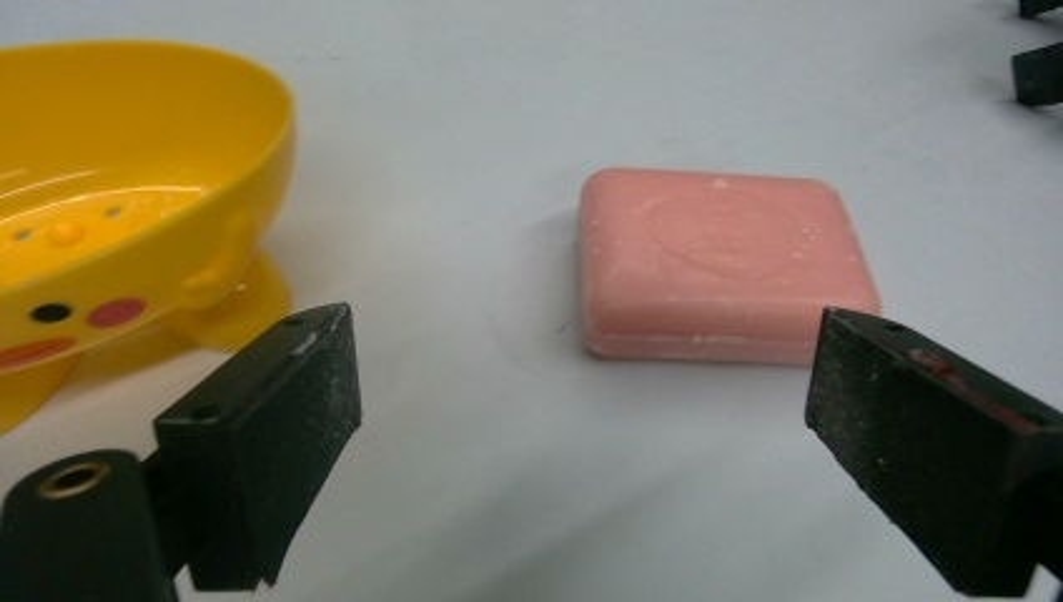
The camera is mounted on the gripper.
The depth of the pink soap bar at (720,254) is 5.5 inches.
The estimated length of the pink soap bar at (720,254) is 2.9 inches.
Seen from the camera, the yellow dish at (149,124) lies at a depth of 5.4 inches.
